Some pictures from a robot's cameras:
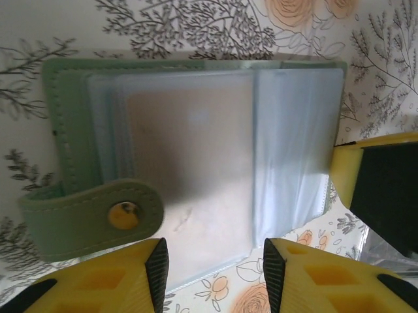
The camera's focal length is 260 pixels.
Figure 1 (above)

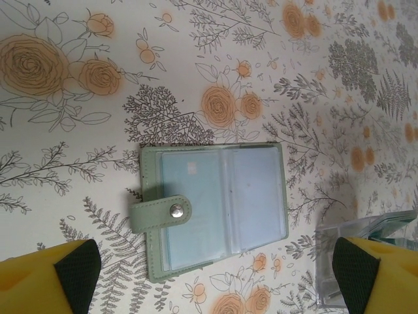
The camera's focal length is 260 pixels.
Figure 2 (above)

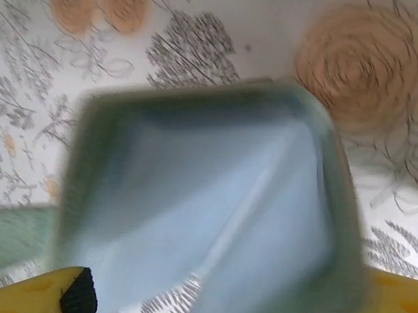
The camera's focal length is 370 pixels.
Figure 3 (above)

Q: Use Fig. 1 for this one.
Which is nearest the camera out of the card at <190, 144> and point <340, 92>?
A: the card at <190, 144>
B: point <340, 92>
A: A
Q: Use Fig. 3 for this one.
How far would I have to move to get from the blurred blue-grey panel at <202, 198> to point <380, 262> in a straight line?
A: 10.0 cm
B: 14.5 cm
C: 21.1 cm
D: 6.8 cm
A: D
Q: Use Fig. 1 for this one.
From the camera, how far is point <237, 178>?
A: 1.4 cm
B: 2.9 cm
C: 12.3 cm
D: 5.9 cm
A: C
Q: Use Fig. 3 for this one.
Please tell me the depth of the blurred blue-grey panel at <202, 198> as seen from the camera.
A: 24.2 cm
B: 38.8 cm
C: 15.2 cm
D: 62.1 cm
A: C
